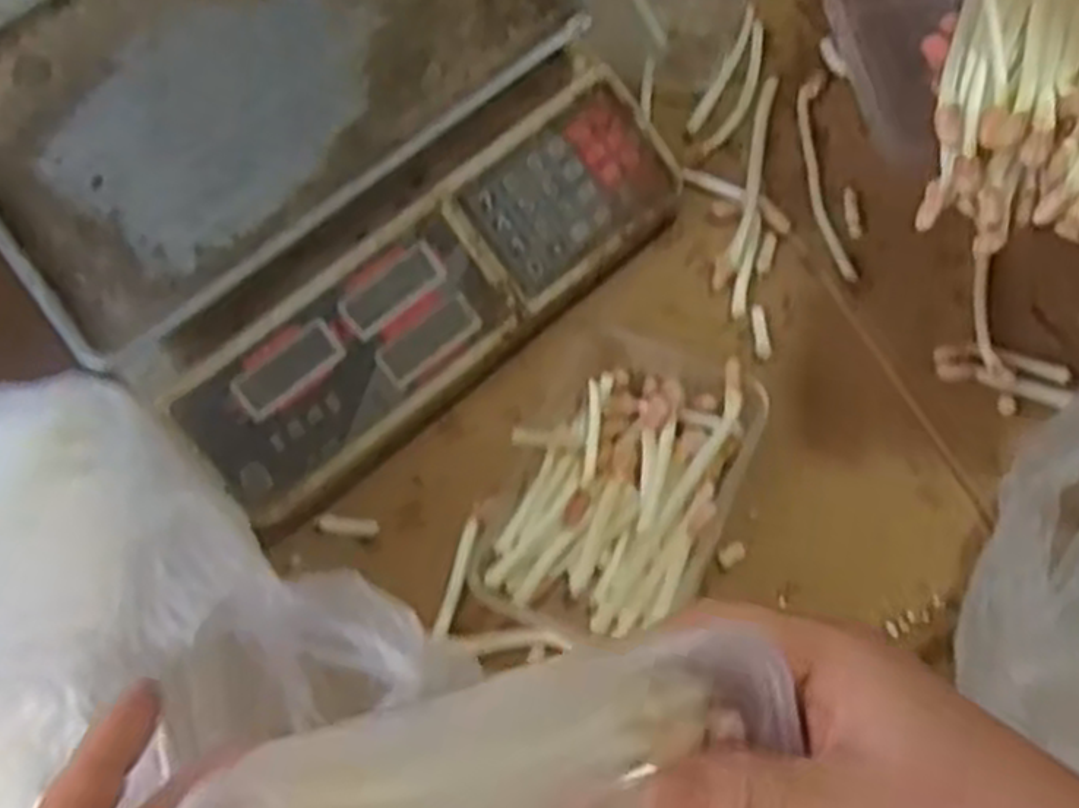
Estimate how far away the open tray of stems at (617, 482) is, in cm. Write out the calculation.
Endpoints: (649, 368), (550, 627)
Physical size ≈ 15.2 cm
Apparent size = √((649 - 550)² + (627 - 368)²) = 277 px
Focal length ≈ 1110 px
Distance = focal length × physical size / apparent size = 1110 × 15.2 / 277 = 60.9 cm
